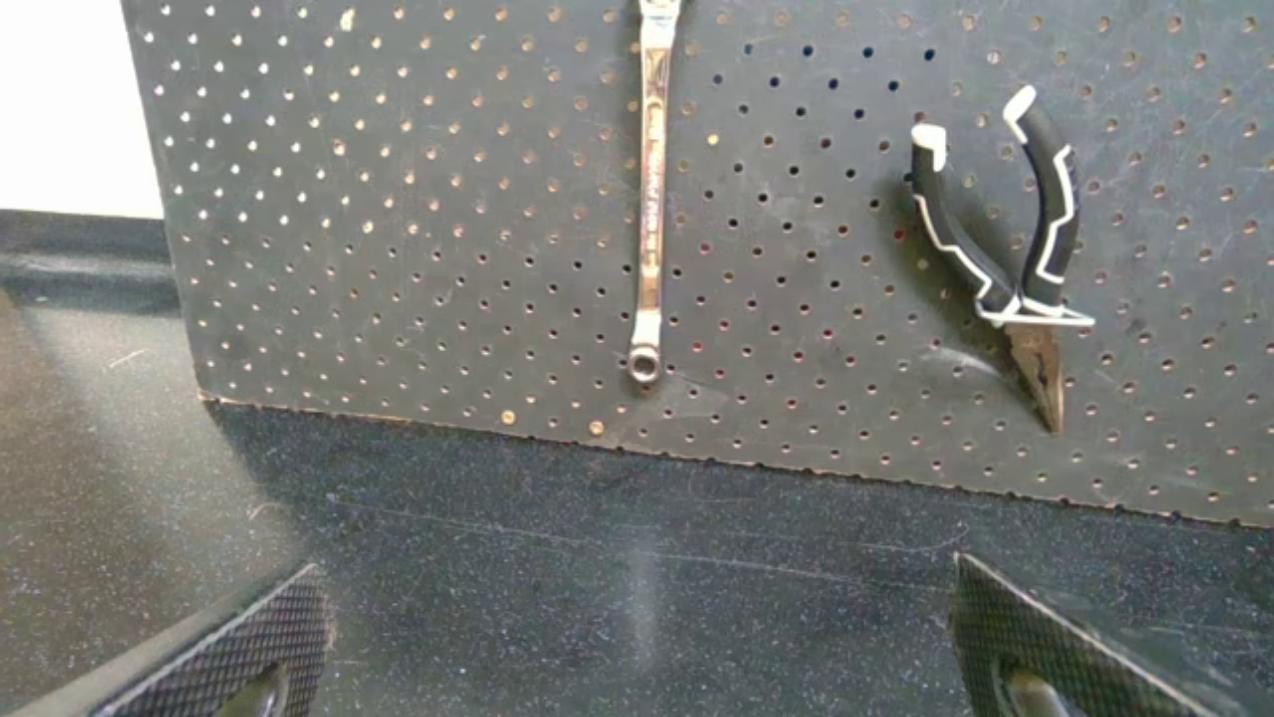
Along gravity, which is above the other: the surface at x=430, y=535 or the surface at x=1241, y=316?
It's the surface at x=1241, y=316.
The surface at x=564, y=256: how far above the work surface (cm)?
It's 10.9 cm up.
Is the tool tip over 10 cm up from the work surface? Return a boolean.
true
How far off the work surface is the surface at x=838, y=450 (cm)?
It's 1.6 cm up.
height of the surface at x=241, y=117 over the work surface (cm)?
It's 17.1 cm up.
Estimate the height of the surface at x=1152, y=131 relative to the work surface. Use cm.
Its height is 18.0 cm.
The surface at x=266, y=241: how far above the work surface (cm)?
Its height is 10.5 cm.
